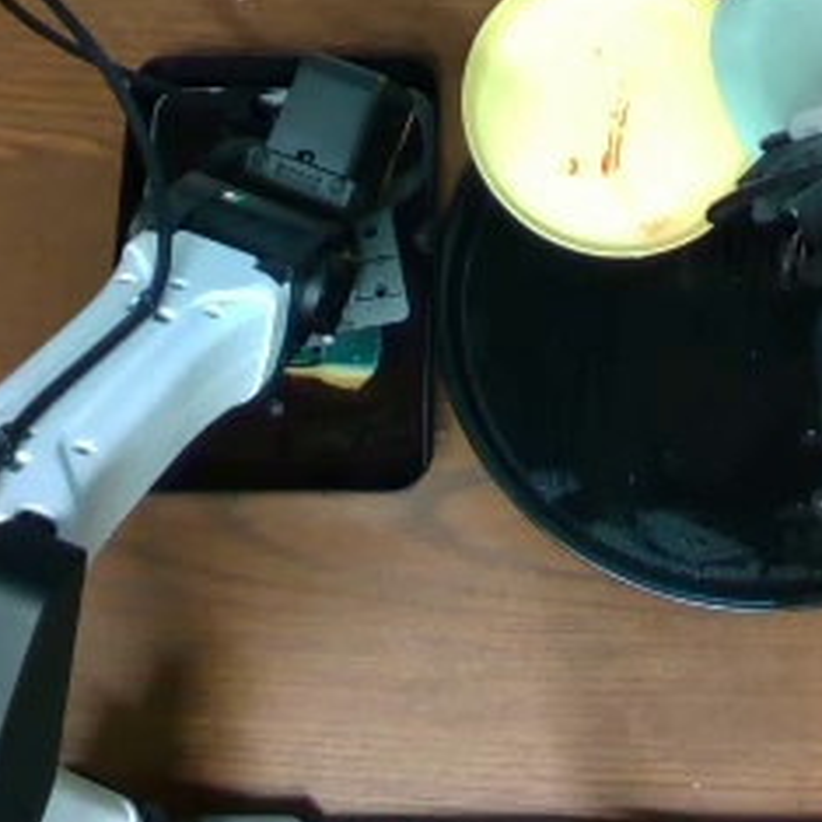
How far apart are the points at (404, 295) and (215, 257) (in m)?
0.217
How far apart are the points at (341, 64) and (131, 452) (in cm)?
23.0
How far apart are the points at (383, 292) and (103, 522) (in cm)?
31.0
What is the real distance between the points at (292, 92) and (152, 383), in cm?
19.6
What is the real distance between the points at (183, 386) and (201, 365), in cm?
1.3
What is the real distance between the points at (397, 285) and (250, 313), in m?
0.227
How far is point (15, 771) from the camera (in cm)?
45.8
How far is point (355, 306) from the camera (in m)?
0.812
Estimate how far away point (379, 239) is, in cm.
81.3
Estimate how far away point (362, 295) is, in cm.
81.2
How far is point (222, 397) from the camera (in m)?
0.596
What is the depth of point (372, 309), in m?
0.812
